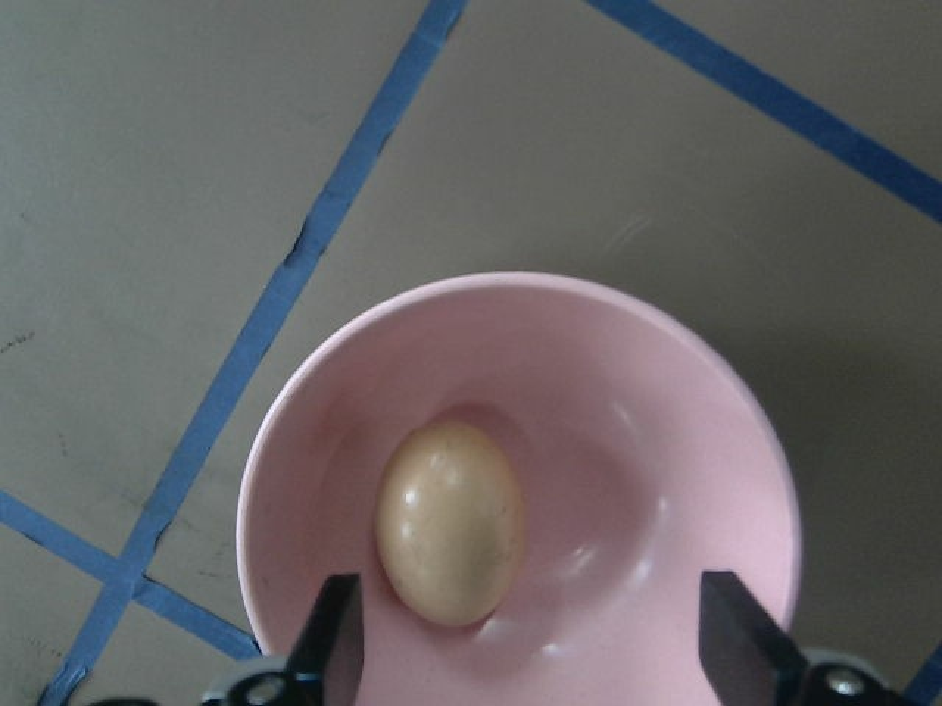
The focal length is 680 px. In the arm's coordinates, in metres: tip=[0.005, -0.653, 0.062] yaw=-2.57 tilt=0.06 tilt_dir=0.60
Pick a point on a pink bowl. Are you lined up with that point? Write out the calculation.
Pink bowl: pixel (655, 478)
Where the gripper would land: (526, 548)
Error right in the image ≈ 0.038 m
Error up in the image ≈ 0.016 m
Image right, in the arm's axes = (cos(yaw), sin(yaw)) = (cos(-2.57), sin(-2.57)) = (-0.841, -0.541)
Image up, in the arm's axes = (-sin(yaw), cos(yaw)) = (0.541, -0.841)
Move = error right * image right + error up * image up = 0.038 * (-0.841, -0.541) + 0.016 * (0.541, -0.841) = (-0.023, -0.034) m
Target = tip + move = (0.005, -0.653) + (-0.023, -0.034) = (-0.018, -0.687) m
Length of the move = sqrt((-0.023)^2 + (-0.034)^2) = 0.041 m
Lined up (within 0.02 m)? 0.041 >= 0.02, so no
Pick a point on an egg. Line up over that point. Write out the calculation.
Egg: pixel (449, 500)
Where the gripper would land: (526, 548)
Error right in the image ≈ -0.021 m
Error up in the image ≈ 0.016 m
Image right, in the arm's axes = (cos(yaw), sin(yaw)) = (cos(-2.57), sin(-2.57)) = (-0.841, -0.541)
Image up, in the arm's axes = (-sin(yaw), cos(yaw)) = (0.541, -0.841)
Move = error right * image right + error up * image up = -0.021 * (-0.841, -0.541) + 0.016 * (0.541, -0.841) = (0.026, -0.002) m
Target = tip + move = (0.005, -0.653) + (0.026, -0.002) = (0.031, -0.655) m
Length of the move = sqrt(0.026^2 + (-0.002)^2) = 0.026 m
Lined up already (within 0.02 m)? 0.026 >= 0.02, so no
